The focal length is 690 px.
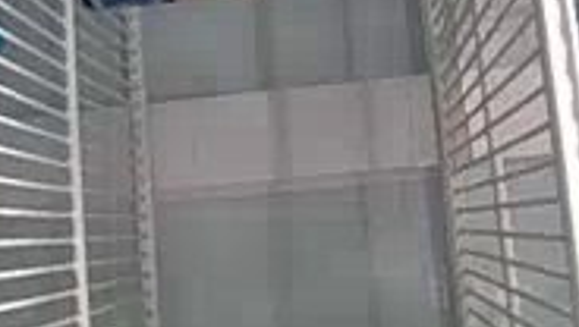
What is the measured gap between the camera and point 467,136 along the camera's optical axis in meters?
0.565

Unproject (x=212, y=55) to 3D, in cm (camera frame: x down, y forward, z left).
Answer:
(-10.5, 65.6, 7.4)

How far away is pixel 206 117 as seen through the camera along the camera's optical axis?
2.089 feet

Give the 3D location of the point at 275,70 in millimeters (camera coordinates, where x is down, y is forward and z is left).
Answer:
(-89, 649, 13)

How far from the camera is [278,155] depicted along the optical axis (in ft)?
2.062

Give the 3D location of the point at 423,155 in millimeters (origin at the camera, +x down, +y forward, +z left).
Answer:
(-7, 614, -120)

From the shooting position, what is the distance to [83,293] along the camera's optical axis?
1.503 ft

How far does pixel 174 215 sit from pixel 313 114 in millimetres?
160

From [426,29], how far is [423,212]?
17.0 cm

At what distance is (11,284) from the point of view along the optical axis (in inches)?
24.91

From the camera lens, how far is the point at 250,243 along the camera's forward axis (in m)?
0.639

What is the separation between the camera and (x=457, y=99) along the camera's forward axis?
563 millimetres

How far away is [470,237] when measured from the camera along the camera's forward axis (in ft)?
1.934

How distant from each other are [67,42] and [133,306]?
0.269 meters

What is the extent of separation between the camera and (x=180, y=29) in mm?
661

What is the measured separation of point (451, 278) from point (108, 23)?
1.285 ft

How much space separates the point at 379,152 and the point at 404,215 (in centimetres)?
6.4

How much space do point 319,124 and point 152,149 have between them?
0.157m
